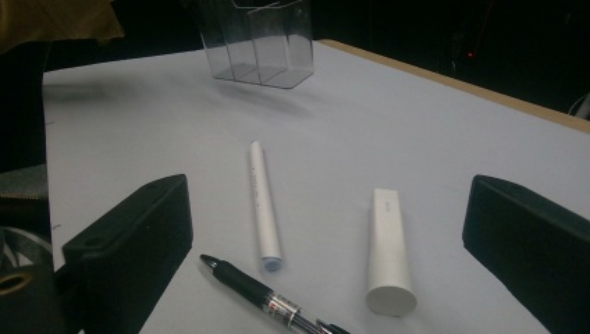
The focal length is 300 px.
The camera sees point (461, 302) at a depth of 17.5 cm.
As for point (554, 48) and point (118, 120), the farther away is point (554, 48).
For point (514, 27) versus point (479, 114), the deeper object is point (514, 27).
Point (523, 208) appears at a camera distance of 7.2 cm.
